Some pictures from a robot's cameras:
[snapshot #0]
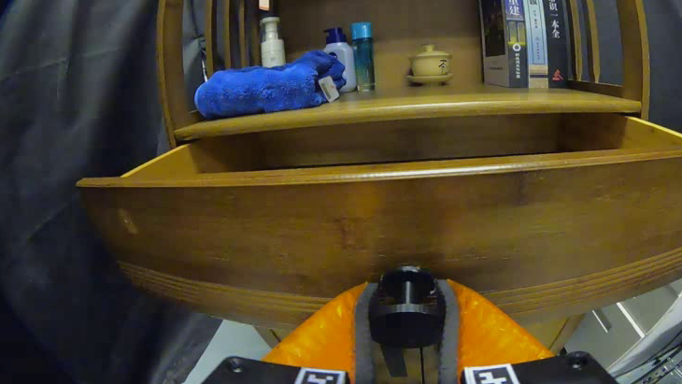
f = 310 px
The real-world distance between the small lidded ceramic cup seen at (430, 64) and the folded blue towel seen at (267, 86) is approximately 31.8 centimetres.
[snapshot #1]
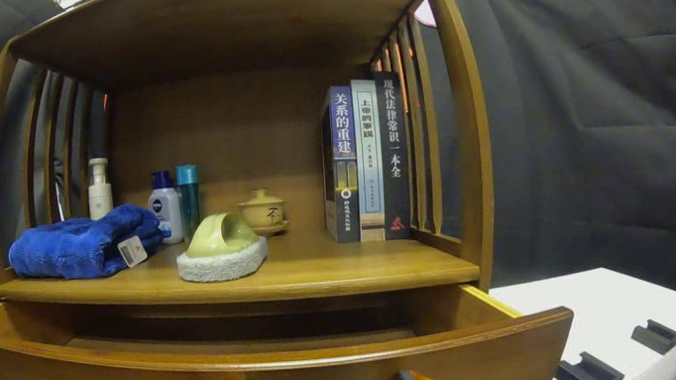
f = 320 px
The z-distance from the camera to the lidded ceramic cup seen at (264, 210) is 52.6 centimetres.
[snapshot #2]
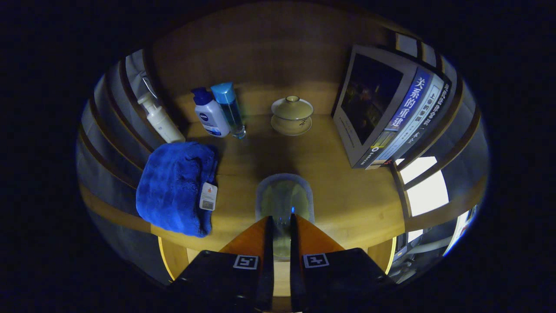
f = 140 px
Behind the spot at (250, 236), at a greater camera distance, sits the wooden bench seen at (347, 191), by 14.3 centimetres.
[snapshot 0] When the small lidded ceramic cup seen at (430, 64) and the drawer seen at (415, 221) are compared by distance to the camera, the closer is the drawer.
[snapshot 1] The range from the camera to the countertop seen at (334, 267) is 30.3 centimetres.
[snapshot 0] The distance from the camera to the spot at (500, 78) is 43.1 centimetres.
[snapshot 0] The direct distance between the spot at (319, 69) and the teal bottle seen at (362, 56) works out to 18.7 centimetres.
